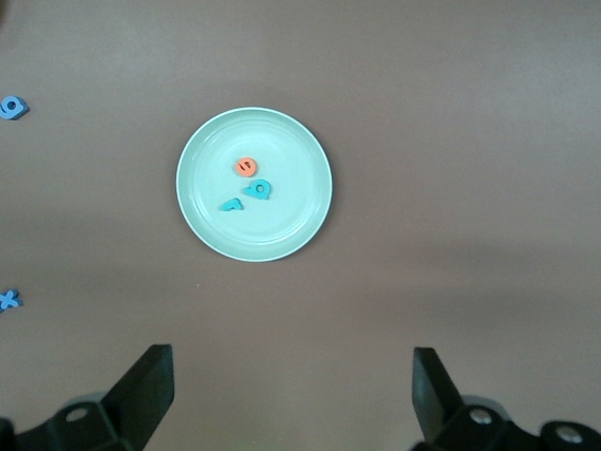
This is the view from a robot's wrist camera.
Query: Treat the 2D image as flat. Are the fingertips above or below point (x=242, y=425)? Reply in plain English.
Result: The fingertips appear above point (x=242, y=425) in the 2D image.
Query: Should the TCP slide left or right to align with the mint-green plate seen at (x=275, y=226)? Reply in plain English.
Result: Measured against the claw, the mint-green plate lies left.
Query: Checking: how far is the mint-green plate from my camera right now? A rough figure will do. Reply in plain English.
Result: The mint-green plate has a depth from the camera of 55 centimeters.
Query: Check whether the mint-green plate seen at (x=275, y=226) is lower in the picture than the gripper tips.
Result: No.
